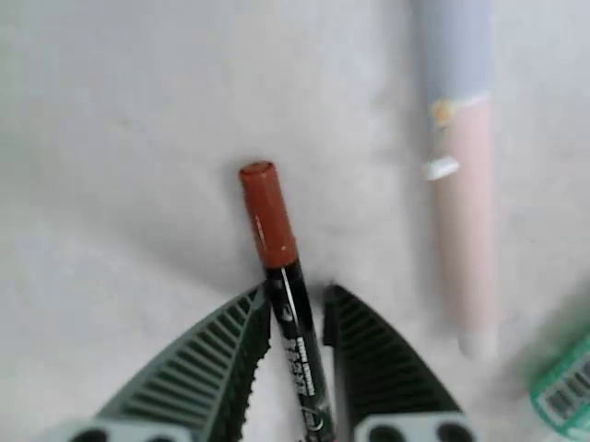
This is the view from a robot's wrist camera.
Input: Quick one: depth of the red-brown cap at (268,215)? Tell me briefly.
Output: Estimated at 4.7 inches.
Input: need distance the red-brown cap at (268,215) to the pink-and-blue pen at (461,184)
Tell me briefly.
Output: About 2.2 inches.
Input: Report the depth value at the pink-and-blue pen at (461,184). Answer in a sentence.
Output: It's 4.6 inches away.
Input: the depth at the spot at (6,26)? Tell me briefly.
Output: Approximately 3.8 inches.
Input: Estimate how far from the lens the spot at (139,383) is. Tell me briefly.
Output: Close to 3.5 inches.
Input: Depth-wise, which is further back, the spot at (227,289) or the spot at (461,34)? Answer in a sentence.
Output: The spot at (227,289) is more distant.
